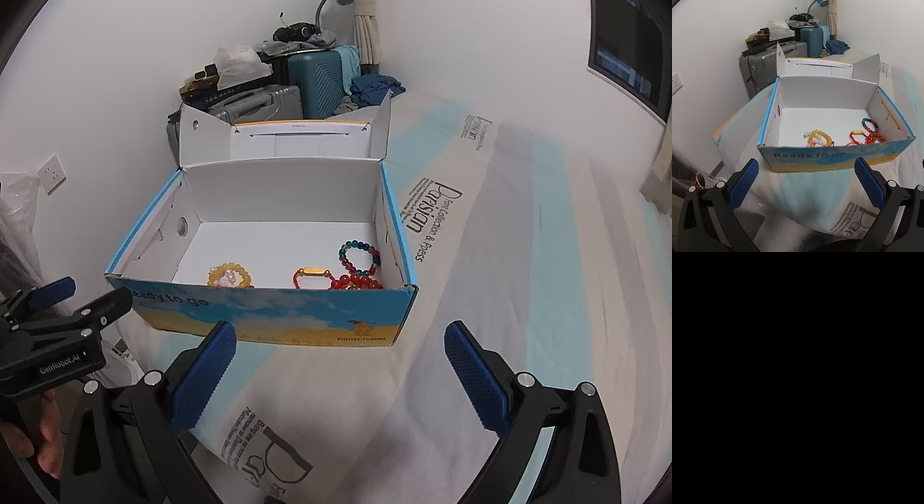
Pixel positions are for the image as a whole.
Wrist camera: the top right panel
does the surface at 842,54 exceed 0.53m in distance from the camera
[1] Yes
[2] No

1

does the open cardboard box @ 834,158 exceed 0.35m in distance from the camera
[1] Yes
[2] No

2

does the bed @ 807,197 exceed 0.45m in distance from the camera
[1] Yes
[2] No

2

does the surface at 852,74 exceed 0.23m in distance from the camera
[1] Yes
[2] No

1

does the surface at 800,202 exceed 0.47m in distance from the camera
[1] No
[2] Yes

1

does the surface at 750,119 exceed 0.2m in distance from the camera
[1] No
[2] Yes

2

